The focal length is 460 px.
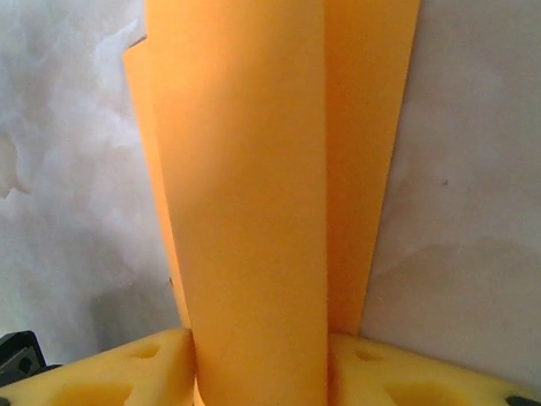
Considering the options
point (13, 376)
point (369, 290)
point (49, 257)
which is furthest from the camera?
point (49, 257)

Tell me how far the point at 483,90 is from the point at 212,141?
0.04 metres

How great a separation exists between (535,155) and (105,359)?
0.240 ft

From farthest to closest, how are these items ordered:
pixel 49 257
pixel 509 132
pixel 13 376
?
pixel 49 257, pixel 13 376, pixel 509 132

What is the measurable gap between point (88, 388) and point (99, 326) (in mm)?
93

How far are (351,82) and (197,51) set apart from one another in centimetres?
2.5

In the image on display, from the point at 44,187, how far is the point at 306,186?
0.12 m

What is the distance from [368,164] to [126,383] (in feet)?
0.17

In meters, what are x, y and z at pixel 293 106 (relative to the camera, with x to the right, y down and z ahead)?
(0.003, -0.014, 0.066)

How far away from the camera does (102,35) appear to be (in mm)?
116

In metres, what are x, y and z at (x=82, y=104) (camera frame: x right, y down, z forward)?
(-0.055, -0.029, 0.130)

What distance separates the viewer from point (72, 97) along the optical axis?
0.13 meters

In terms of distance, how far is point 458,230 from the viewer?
0.07m

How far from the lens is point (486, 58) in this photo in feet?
0.20

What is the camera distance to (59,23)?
5.02 inches

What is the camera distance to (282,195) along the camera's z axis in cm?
7.0

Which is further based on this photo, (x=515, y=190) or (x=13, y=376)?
(x=13, y=376)

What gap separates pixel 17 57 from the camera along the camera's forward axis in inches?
5.85

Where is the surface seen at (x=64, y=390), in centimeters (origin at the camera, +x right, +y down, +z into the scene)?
(-3.1, 2.8, 6.9)

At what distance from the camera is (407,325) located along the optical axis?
0.08m

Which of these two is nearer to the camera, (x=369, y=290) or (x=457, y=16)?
(x=457, y=16)

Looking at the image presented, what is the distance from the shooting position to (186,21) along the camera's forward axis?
0.07 meters

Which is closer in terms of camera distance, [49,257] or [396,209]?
[396,209]
